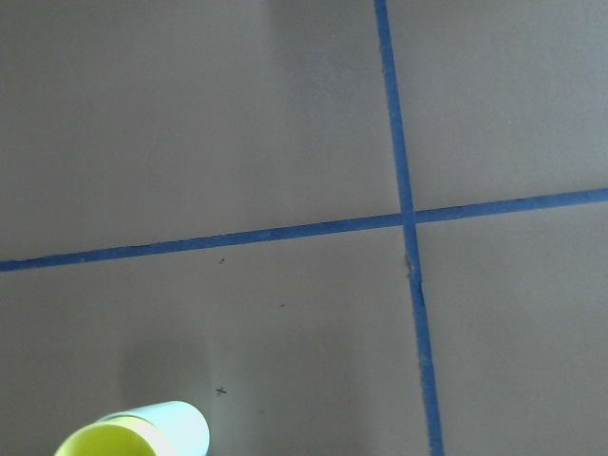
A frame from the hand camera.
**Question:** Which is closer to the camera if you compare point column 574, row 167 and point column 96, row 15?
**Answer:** point column 574, row 167

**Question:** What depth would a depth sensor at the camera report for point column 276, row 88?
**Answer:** Point column 276, row 88 sits about 39.1 cm away.

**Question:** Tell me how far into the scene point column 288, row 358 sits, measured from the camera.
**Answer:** Approximately 35.4 cm.

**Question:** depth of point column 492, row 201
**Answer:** I'd say 35.1 cm.

